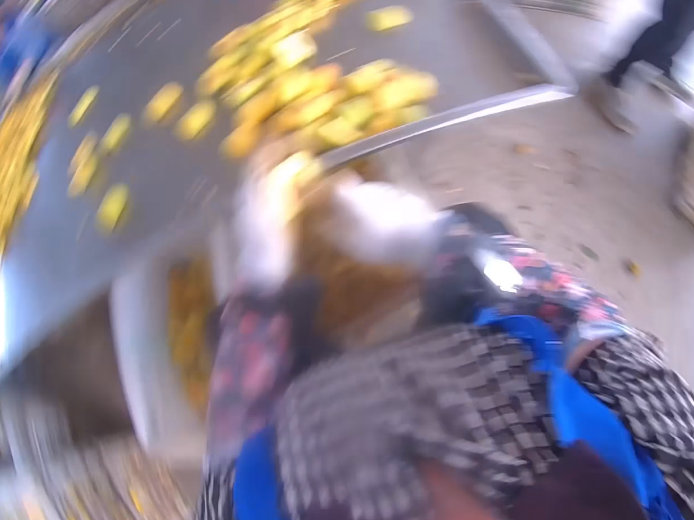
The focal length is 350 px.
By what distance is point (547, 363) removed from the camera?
0.803 feet

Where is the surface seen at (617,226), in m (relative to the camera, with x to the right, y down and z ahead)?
(0.798, -0.105, 0.802)

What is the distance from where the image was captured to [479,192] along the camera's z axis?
905 mm

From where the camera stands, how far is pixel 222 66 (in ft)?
1.900

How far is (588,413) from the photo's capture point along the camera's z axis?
6.59 inches

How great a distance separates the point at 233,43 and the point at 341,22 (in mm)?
230

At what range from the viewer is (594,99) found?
2.787ft

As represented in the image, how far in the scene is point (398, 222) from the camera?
1.106ft

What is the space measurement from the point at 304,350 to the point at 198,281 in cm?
65.1

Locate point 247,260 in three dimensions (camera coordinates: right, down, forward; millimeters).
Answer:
(-101, 1, 340)

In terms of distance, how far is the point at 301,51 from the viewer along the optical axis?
21.86 inches

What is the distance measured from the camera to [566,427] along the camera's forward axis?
164mm

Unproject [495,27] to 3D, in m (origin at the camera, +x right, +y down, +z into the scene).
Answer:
(0.271, -0.480, 0.542)

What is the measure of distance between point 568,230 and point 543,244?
9.1 centimetres

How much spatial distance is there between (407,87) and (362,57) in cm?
18.9

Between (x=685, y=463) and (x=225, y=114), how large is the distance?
28.46 inches

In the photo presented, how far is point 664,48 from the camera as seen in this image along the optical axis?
0.651 metres
